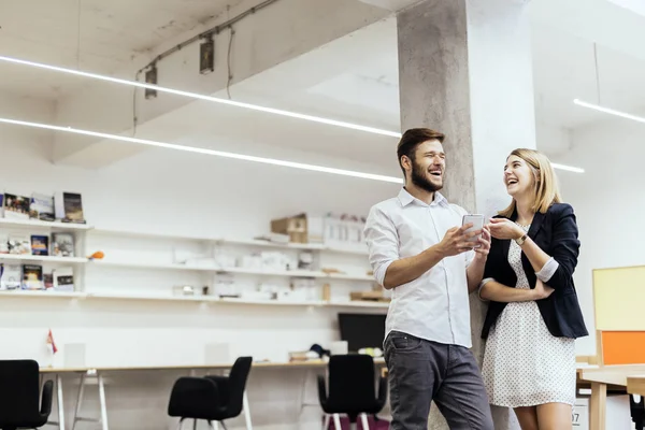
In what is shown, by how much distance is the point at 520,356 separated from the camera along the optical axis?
2.95 metres

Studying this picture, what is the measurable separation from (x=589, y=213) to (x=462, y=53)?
5.49m

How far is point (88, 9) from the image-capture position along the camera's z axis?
5543 mm

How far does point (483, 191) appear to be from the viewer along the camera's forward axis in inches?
139

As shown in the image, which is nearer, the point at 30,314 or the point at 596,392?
the point at 596,392

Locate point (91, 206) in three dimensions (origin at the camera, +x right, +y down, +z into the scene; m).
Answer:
(-2.23, -0.08, 7.48)

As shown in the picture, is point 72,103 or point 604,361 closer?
point 604,361

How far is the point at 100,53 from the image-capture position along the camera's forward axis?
6.38m

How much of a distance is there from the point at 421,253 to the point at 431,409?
1037 millimetres

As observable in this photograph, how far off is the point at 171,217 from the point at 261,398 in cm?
214

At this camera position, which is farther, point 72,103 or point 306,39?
point 72,103

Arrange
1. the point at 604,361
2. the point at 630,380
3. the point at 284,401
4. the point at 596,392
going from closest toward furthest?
the point at 630,380
the point at 596,392
the point at 604,361
the point at 284,401

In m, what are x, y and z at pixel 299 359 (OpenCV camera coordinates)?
(-0.25, 1.54, 8.26)

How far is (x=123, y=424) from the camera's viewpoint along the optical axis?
7.32 meters

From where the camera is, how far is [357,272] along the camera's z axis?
9.24 m

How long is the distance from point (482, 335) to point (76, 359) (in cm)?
476

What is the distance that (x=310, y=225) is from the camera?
862cm

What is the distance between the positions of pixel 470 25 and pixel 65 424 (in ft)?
17.6

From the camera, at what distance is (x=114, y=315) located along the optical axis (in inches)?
293

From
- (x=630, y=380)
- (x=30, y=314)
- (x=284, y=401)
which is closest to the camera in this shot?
(x=630, y=380)

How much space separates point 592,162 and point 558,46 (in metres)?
2.58

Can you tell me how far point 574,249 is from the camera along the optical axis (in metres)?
2.93

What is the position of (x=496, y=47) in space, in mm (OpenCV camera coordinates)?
(862, -830, 3844)
